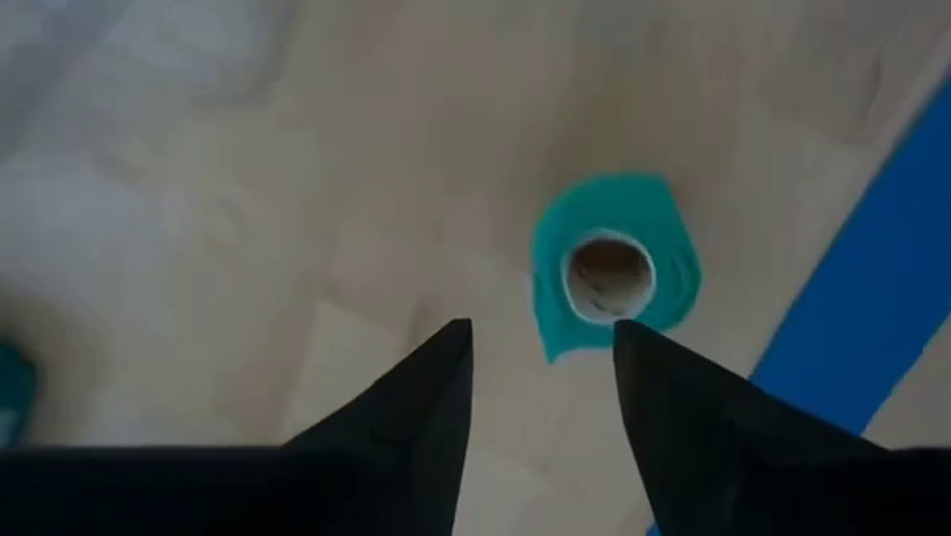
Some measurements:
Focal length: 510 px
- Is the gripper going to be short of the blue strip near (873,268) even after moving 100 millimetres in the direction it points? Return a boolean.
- False
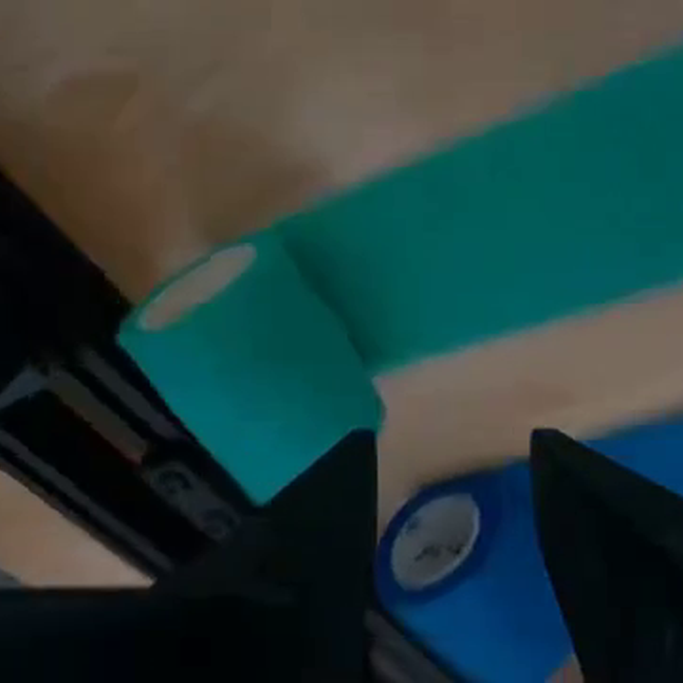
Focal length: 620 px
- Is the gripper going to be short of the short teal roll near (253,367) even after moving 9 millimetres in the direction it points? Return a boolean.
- True
